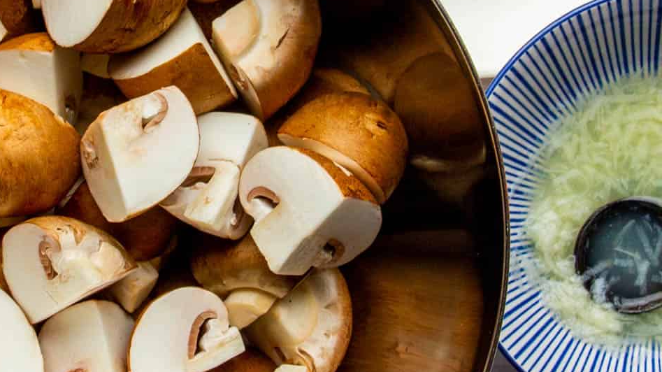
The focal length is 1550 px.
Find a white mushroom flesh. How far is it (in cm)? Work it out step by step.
Pixel: (304, 212)
Edges: (243, 168), (361, 253)
Span in pixels = √((361 − 243)² + (253 − 168)²) = 145 px
Physical span ≈ 3.7 cm
Distance from the camera = focal length × physical span / span in pixels = 1550 × 3.7 / 145 = 39.6 cm
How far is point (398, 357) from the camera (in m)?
0.416
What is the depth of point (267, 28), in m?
0.410
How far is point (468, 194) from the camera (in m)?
0.401
